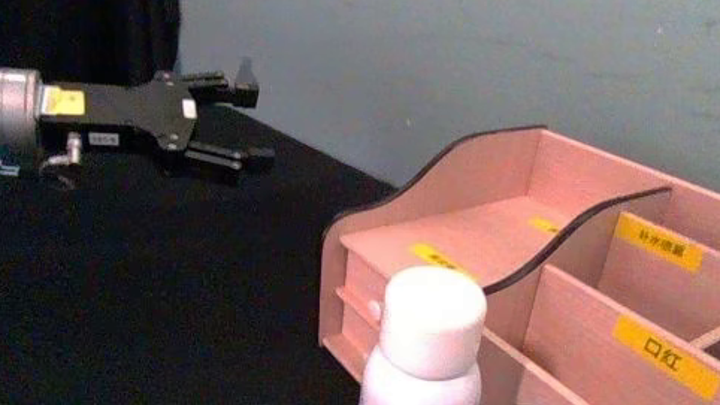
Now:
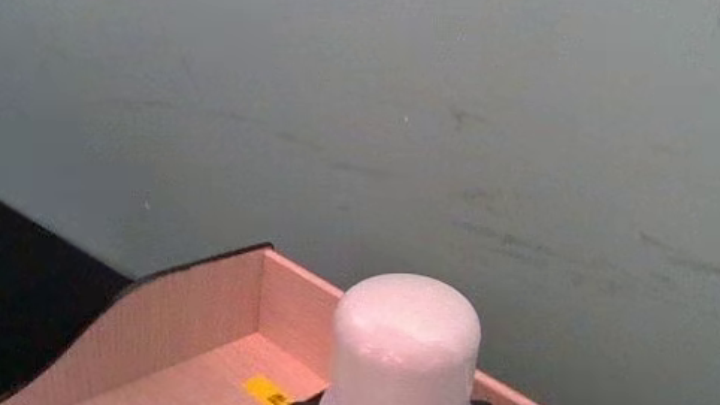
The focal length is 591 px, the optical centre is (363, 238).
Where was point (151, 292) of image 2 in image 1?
[471, 146]
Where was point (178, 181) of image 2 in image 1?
[441, 98]
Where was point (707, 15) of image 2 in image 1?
out of view
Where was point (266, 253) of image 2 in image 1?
[543, 132]
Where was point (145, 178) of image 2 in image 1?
[411, 98]
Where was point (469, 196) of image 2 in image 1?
[712, 90]
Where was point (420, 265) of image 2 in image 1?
[659, 151]
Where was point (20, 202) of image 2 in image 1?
[290, 127]
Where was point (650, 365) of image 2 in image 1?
out of view
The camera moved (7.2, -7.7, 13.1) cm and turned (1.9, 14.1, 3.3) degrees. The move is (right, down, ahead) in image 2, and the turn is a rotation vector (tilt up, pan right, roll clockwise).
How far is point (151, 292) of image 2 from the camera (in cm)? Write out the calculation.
Same point in image 1: (471, 146)
Lens distortion: small
Without the rotation = (471, 146) rotated by (-1.9, -14.1, -3.3) degrees = (319, 165)
Disparity in x = 319 - 151 = 168 px
Pixels from centre = 319 - 363 = -44 px
Depth = (focal length * move right - pixels from centre * move ahead) / disparity = (591 * 7.2 - (-44) * 13.1) / 168 = (4255.2 - (-576.4)) / 168 = 4831.6 / 168 = 28.8 cm
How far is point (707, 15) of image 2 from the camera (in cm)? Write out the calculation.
Same point in image 1: out of view, so can't triangulate
Depth by eye ≈ 24.0 cm
